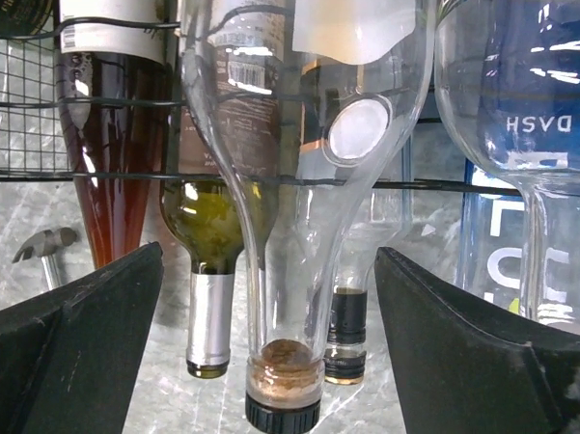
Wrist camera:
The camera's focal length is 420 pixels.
Operator: is the hammer at x=41, y=246 sitting to the right of the fingers? Answer in JSON.
Robot: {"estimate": false}
Operator: In the picture, do the jaws of the gripper sit to the left or to the right of the bottle at x=111, y=65? Answer in JSON.
Robot: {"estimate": "right"}
Operator: From the bottle at x=111, y=65, is the hammer at x=41, y=246 down or up in the frame? Answer in JSON.
Robot: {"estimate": "down"}
